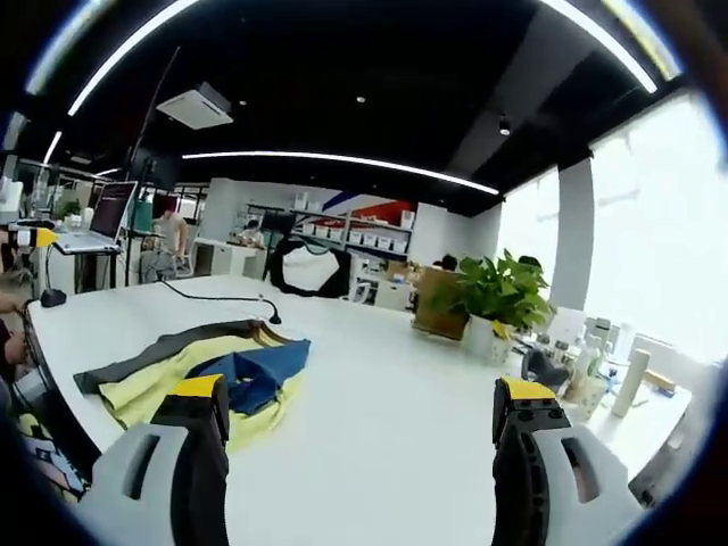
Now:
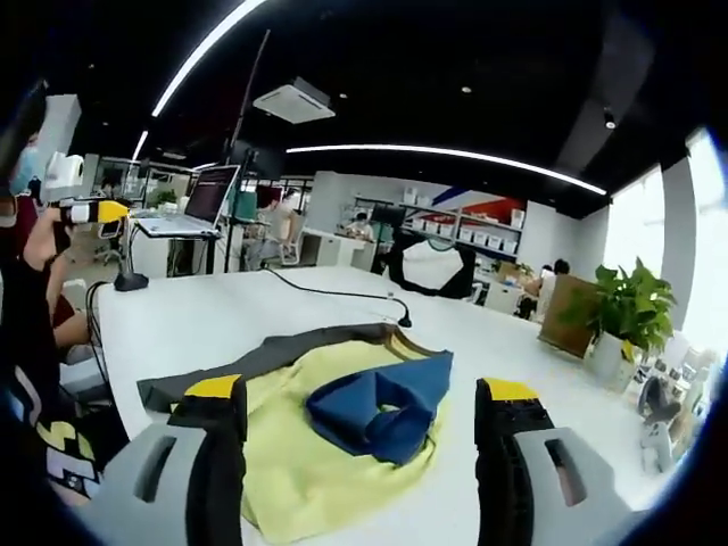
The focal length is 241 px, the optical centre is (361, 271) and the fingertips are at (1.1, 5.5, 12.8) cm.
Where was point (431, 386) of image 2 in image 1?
[285, 364]
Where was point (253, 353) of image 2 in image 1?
[151, 347]
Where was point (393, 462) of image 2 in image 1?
[244, 413]
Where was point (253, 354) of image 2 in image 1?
[151, 348]
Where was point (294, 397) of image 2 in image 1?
[178, 375]
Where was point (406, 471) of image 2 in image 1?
[254, 420]
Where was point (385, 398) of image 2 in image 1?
[242, 372]
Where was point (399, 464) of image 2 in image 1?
[249, 415]
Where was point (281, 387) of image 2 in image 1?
[170, 369]
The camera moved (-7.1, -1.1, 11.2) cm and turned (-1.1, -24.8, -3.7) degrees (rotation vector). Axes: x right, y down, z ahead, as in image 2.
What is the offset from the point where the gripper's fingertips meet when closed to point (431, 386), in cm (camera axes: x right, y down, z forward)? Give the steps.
In image 1: (285, 364)
Lens distortion: too large to triangulate
Depth: about 32.0 cm
Right of the camera: about 10.5 cm
Down from the camera: about 17.1 cm
Offset = (right, down, depth) - fingertips = (10.5, 17.1, 32.0) - (1.1, 5.5, 12.8) = (9.4, 11.6, 19.2) cm
Between the fingers? no
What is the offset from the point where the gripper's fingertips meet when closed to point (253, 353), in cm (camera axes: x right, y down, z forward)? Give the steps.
In image 1: (151, 347)
Lens distortion: too large to triangulate
Depth: about 31.3 cm
Right of the camera: about -16.0 cm
Down from the camera: about 11.9 cm
Offset = (right, down, depth) - fingertips = (-16.0, 11.9, 31.3) - (1.1, 5.5, 12.8) = (-17.1, 6.4, 18.5) cm
Between the fingers? no
